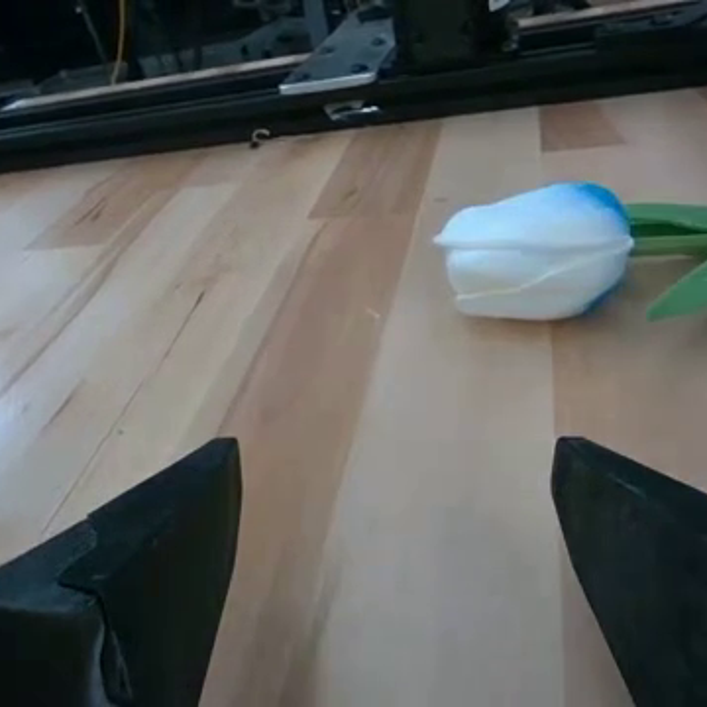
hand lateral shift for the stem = 8 centimetres right.
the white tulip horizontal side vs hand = Right.
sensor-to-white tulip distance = 15 centimetres.
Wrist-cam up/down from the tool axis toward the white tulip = Up.
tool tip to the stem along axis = 7 centimetres.
